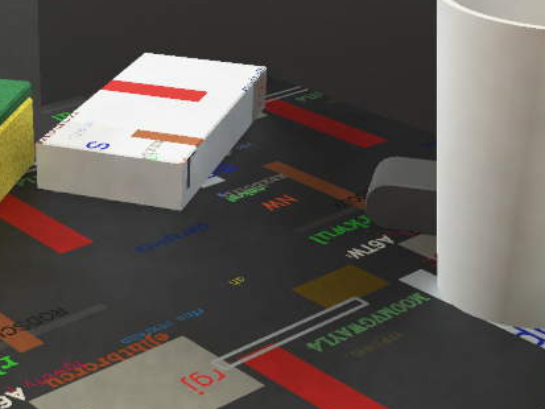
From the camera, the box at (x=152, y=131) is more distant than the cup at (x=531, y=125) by 13.1 centimetres.
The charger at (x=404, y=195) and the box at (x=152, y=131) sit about 11.2 centimetres from each other.
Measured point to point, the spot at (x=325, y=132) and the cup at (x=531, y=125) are 20.9 centimetres apart.
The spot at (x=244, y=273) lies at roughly 45.4 centimetres from the camera.
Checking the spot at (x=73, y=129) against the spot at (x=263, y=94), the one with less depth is the spot at (x=73, y=129).
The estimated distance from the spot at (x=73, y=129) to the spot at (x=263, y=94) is 12.4 centimetres.
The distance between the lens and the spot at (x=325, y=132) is 59.2 centimetres.
